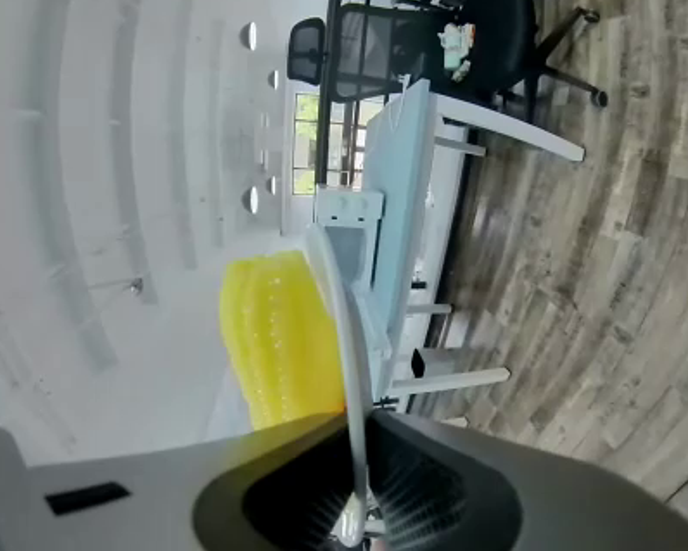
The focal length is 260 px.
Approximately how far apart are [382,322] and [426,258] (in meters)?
1.33

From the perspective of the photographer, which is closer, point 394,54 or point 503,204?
point 394,54

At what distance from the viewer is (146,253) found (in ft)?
11.58

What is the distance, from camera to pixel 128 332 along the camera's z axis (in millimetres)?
3038

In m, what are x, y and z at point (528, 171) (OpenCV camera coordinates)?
(0.912, -0.534, 1.086)

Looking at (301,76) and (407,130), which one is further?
(301,76)

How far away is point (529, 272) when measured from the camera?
109.5 centimetres

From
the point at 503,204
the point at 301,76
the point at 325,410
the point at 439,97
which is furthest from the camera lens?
the point at 503,204

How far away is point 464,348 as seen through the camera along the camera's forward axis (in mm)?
1645

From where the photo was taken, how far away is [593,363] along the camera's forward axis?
2.361 ft

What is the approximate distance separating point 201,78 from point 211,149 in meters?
1.41

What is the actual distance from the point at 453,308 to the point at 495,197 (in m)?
0.84

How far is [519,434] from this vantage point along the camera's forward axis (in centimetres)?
105.0

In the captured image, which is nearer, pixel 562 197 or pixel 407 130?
pixel 407 130

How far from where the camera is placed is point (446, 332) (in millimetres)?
1882

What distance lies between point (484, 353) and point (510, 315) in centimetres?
33.4

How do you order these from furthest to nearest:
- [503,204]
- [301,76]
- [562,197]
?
[503,204], [301,76], [562,197]

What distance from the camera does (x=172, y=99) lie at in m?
3.45

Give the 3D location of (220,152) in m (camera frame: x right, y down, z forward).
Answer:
(-2.691, -2.656, 5.175)

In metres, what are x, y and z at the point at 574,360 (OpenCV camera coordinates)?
(0.943, 0.343, 0.808)

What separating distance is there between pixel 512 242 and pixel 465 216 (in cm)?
50.4

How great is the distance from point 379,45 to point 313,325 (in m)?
1.38

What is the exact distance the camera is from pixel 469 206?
5.286ft
